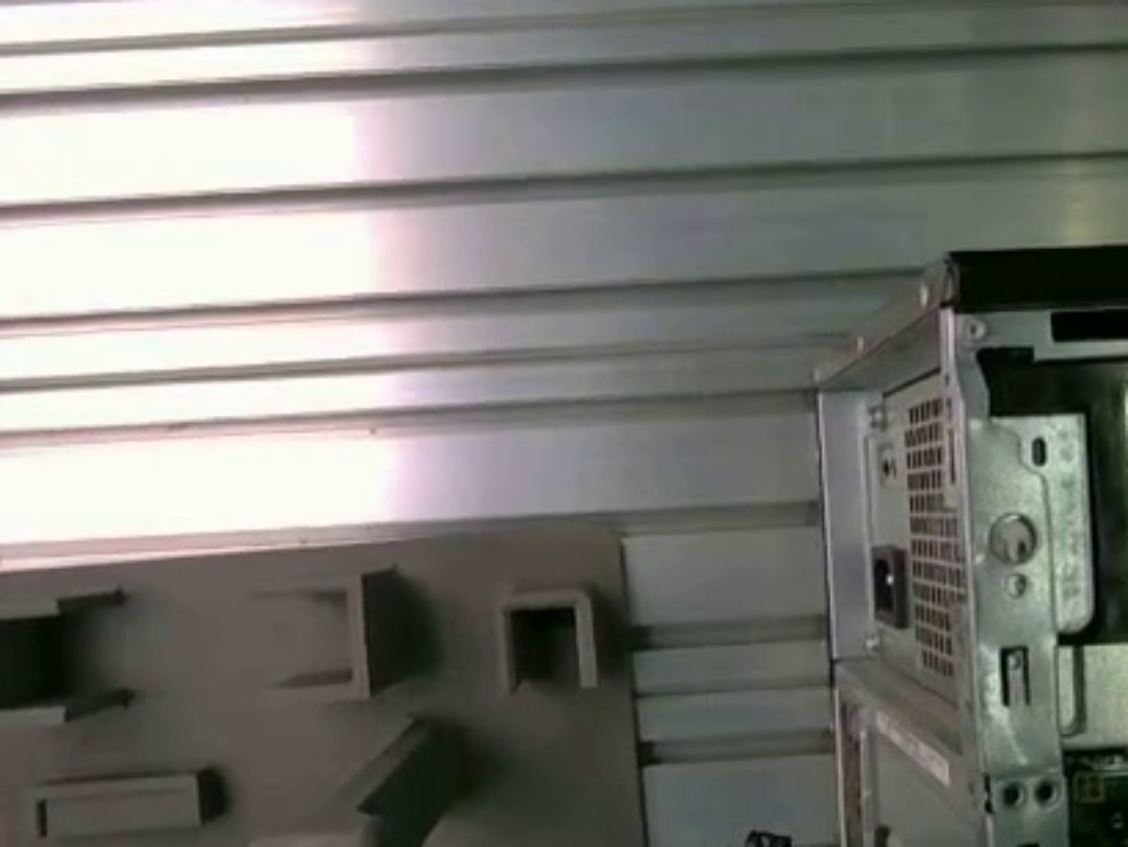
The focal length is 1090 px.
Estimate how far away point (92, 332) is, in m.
0.38
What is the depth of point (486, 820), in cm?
37.0
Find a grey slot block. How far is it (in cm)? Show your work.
Pixel: (114, 806)
Endpoints: (38, 812), (219, 800)
Span in the image = √((219 − 38)² + (812 − 800)²) = 181 px
Actual span ≈ 5.9 cm
Depth = focal length × actual span ÷ span in the image = 1090 × 5.9 ÷ 181 = 35.5 cm
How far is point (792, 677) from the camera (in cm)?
38.1
